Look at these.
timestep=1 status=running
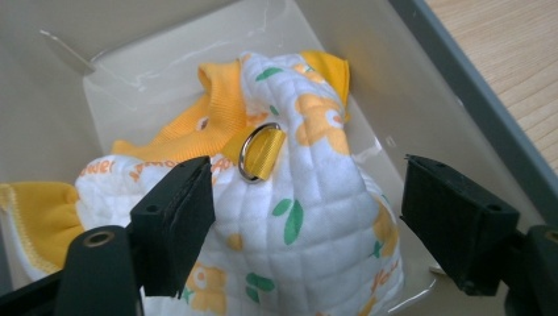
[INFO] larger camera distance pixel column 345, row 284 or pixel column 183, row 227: pixel column 345, row 284
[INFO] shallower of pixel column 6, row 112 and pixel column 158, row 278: pixel column 158, row 278
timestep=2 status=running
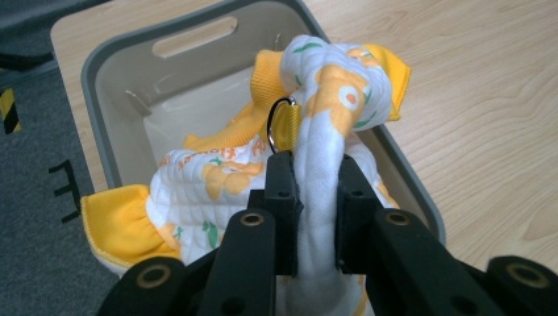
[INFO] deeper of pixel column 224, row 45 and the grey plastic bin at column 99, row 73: pixel column 224, row 45
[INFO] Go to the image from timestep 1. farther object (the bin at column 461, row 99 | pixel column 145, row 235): bin at column 461, row 99
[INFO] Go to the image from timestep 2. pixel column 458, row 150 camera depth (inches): 12
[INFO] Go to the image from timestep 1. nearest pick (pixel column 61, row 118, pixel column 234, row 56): pixel column 61, row 118
